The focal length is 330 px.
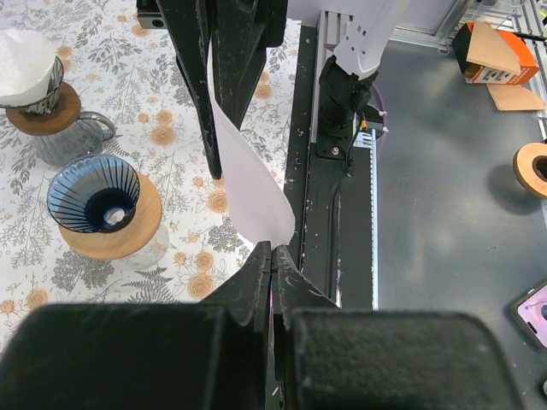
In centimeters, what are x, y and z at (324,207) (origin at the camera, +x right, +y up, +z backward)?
(8.8, 0.0, -59.6)

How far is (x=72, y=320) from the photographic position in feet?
0.107

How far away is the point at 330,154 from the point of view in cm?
63.2

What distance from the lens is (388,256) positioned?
1.874 feet

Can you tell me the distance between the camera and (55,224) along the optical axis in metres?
0.537

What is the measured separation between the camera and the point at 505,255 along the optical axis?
59.6 cm

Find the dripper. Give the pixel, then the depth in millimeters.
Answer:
(92,192), 401 millimeters

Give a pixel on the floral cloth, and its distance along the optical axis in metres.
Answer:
[184, 248], 0.543 metres

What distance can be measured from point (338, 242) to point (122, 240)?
34.0cm

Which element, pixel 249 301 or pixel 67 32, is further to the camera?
pixel 67 32

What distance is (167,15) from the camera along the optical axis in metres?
0.134

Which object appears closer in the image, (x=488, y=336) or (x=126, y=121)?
(x=488, y=336)

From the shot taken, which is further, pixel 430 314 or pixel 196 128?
pixel 196 128

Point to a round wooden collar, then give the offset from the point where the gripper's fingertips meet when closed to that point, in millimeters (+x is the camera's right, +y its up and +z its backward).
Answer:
(141,222), offset (-158, 2, -250)

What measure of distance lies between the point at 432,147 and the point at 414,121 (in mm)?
67

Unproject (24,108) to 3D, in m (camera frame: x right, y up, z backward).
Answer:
(-0.351, 0.139, -0.461)

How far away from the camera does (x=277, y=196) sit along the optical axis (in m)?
0.149

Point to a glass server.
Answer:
(73, 137)

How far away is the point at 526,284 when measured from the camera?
0.579m

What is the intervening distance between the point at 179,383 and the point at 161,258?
52.8 cm

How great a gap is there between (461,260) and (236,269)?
1.289ft
